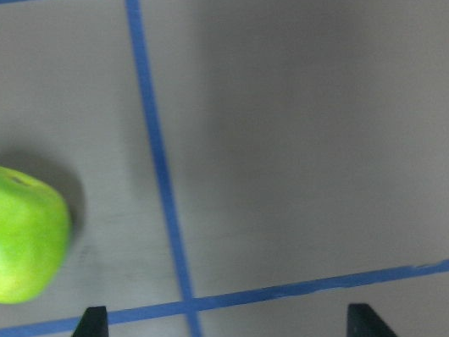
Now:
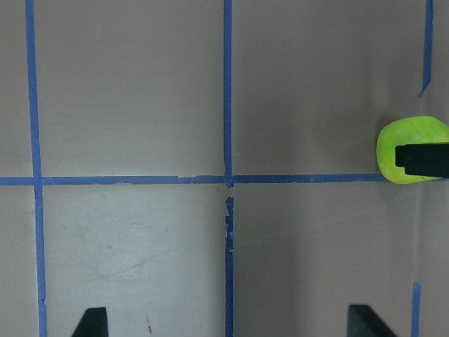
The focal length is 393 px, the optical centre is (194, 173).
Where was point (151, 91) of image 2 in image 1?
[353, 138]
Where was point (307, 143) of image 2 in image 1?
out of view
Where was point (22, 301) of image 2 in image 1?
out of view
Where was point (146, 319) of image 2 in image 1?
out of view
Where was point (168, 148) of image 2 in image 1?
[388, 225]
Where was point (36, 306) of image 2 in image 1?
out of view
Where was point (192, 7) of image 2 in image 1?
out of view
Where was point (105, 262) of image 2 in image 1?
out of view
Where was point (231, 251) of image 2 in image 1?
out of view
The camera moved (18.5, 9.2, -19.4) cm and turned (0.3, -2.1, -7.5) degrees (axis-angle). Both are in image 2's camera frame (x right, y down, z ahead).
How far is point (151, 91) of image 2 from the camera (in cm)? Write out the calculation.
In image 1: (353, 138)
Lens distortion: small
Without the rotation = (353, 138) rotated by (-0.3, 2.1, 7.5) degrees = (373, 162)
Disparity in x = 373 − 151 = 222 px
Pixels from centre = 373 − 194 = 179 px
Depth = (focal length × move right − pixels from centre × move ahead) ÷ disparity = (393 × 18.5 − 179 × (-19.4)) ÷ 222 = (7270.5 − (-3472.6)) ÷ 222 = 10743.1 ÷ 222 = 48.4 cm
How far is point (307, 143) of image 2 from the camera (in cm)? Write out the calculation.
In image 1: out of view, so can't triangulate
Depth by eye ≈ 48.6 cm
